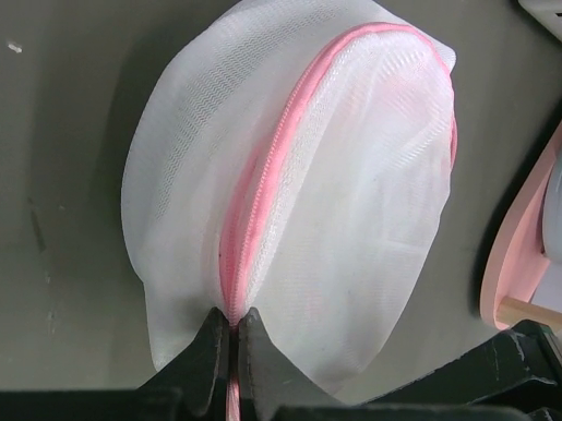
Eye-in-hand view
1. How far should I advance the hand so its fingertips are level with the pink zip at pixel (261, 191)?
7 mm
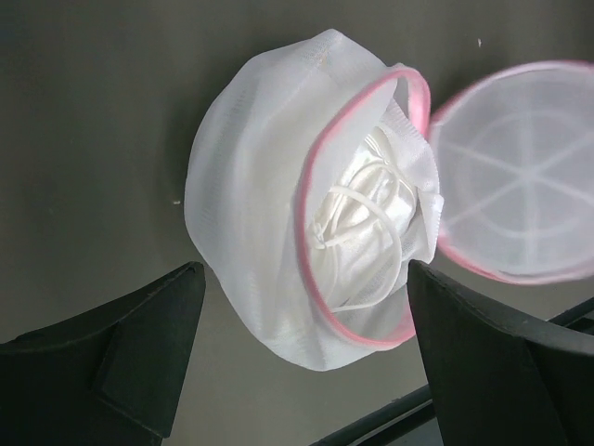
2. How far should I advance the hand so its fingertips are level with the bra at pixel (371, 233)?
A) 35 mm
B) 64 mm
B
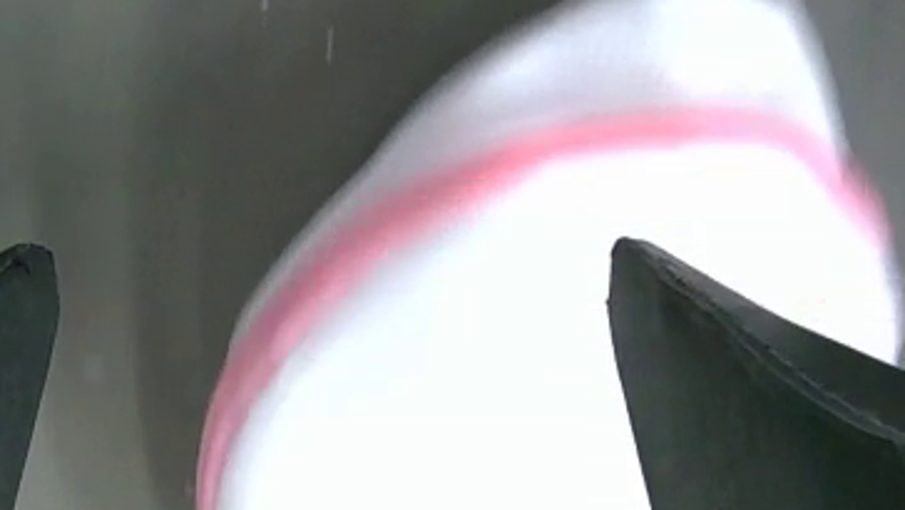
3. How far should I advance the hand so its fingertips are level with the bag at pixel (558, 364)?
5 mm
